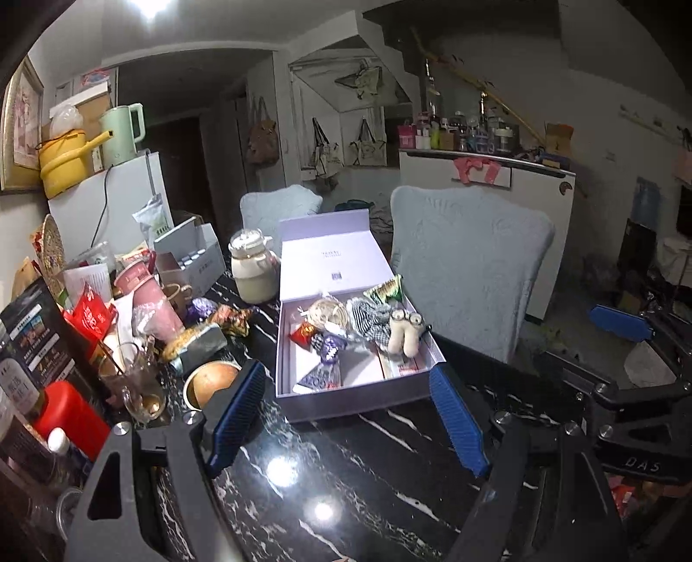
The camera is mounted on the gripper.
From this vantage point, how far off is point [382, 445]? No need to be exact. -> 11in
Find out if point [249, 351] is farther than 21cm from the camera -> yes
